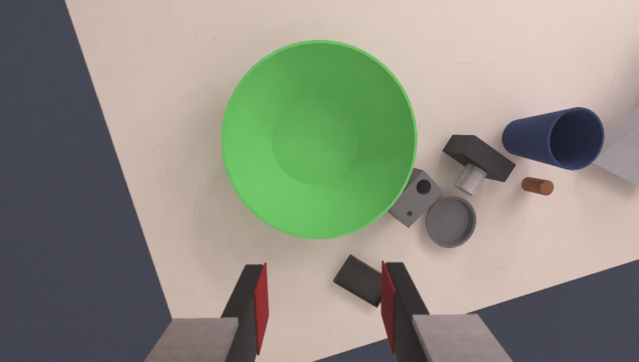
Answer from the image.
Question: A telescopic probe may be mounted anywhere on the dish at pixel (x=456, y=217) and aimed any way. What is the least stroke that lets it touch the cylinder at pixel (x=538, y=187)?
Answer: 9.0 cm

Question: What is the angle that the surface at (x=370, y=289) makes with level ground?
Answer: 0 deg

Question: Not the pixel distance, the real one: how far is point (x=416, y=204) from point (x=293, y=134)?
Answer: 19.2 cm

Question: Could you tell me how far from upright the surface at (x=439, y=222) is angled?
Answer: 90 deg

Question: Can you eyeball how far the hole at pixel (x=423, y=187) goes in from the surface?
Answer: 2.9 cm

